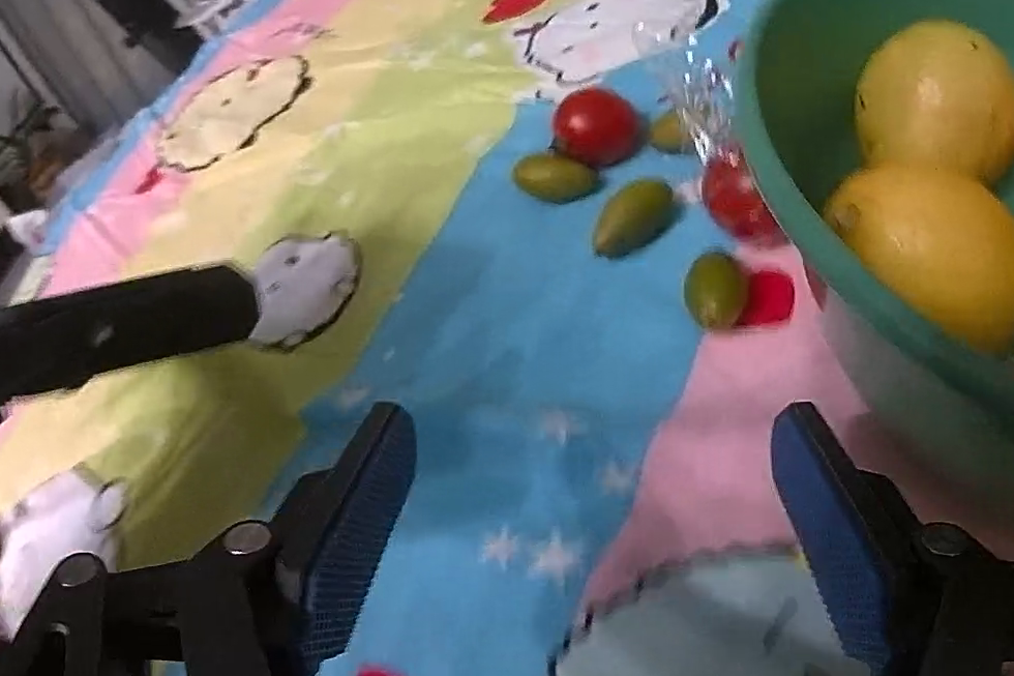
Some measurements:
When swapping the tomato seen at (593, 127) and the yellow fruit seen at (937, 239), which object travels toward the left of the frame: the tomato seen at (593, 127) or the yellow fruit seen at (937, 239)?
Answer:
the yellow fruit
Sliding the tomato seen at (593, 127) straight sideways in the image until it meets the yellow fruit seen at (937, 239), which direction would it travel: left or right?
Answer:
right
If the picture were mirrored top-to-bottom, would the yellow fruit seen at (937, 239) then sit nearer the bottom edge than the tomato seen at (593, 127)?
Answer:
no
